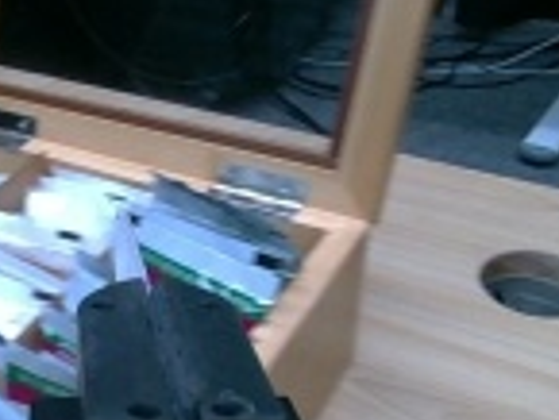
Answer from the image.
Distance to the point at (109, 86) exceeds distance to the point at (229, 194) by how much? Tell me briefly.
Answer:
The range offset of the point at (109, 86) beyond the point at (229, 194) is 5.3 centimetres.
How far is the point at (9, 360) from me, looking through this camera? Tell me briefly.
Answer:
Measured from the camera, the point at (9, 360) is 25.1 centimetres away.
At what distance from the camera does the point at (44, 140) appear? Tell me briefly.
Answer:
The point at (44, 140) appears at a camera distance of 38.5 centimetres.
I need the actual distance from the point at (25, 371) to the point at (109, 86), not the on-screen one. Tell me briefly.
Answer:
Measured point to point, the point at (25, 371) and the point at (109, 86) are 18.8 centimetres apart.
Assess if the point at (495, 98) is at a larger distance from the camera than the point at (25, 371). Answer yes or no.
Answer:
Yes
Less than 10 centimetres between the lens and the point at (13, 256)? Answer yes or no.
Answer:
No
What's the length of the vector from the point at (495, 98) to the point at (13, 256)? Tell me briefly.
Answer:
The 3D distance between the point at (495, 98) and the point at (13, 256) comes to 175.1 centimetres.
